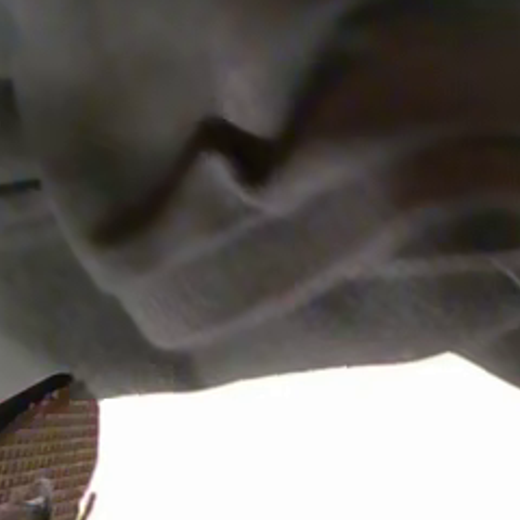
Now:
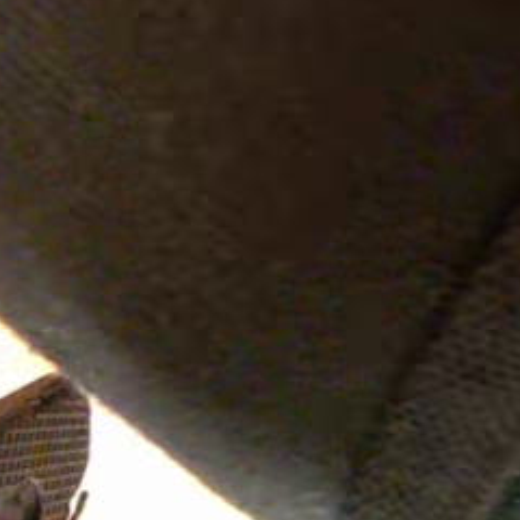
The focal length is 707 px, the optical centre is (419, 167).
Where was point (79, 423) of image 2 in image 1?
on the gripper
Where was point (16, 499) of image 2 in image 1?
on the gripper
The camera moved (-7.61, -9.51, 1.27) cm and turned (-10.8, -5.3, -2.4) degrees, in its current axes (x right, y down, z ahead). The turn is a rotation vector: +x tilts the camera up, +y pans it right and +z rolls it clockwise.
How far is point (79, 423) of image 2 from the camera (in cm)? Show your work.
Same point in image 1: it moves with the camera, so can't triangulate
Depth: about 9.5 cm
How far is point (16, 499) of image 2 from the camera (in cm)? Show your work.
Same point in image 1: it moves with the camera, so can't triangulate
Depth: about 8.1 cm
